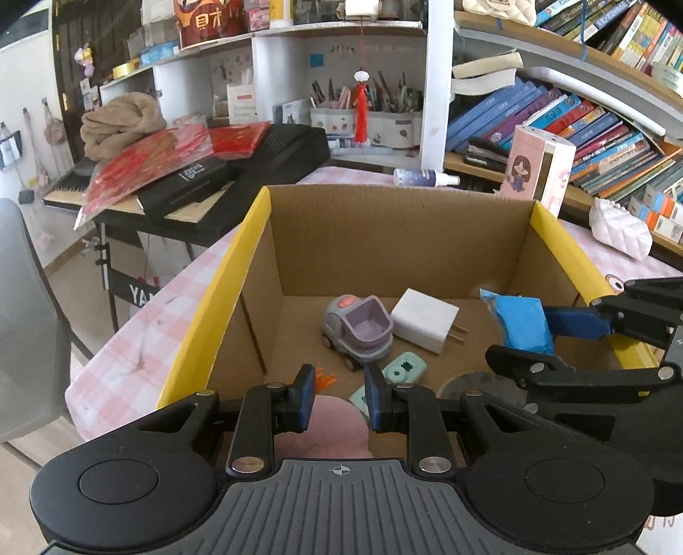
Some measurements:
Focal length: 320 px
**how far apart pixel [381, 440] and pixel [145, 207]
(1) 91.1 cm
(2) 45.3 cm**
2

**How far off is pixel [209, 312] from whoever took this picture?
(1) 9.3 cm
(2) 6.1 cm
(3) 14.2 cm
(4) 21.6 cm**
3

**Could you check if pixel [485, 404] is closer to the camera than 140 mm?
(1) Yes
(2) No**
1

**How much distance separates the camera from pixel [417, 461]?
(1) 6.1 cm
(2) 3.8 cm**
1

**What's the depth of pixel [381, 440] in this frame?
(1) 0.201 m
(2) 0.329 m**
1

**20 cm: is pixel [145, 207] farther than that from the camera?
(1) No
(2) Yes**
2

